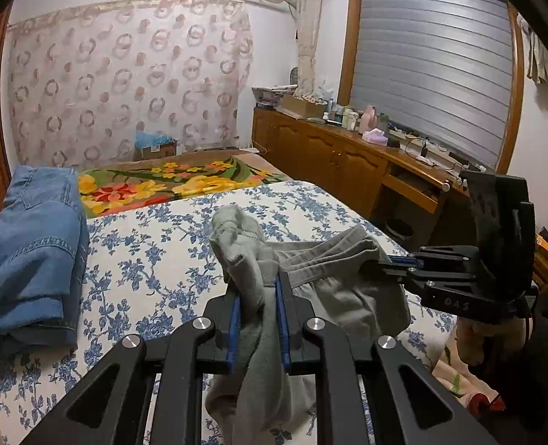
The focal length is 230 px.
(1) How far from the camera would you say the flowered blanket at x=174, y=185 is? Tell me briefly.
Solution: Depth: 1059 mm.
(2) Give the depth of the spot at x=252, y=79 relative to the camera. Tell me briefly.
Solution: About 1956 mm from the camera.
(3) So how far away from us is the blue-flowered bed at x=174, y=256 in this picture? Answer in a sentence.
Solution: I'd say 303 mm.
